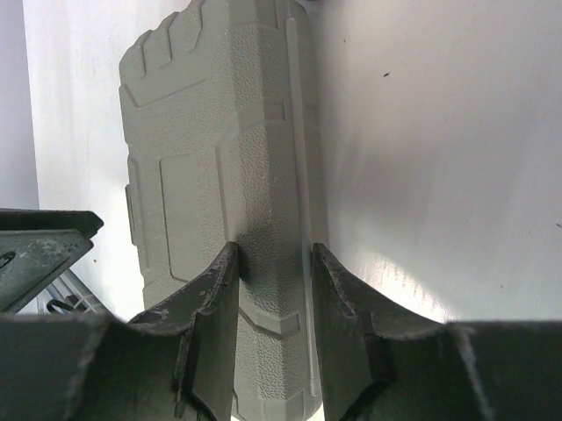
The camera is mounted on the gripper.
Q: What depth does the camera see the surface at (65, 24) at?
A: 31.2 centimeters
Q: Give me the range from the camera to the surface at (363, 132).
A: 13.6 centimeters
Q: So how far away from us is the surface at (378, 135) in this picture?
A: 13.2 centimeters
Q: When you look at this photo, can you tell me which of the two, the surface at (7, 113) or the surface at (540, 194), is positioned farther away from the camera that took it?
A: the surface at (7, 113)
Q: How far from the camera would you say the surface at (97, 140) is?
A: 30.5 centimeters
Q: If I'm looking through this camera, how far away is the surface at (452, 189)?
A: 11.8 centimeters
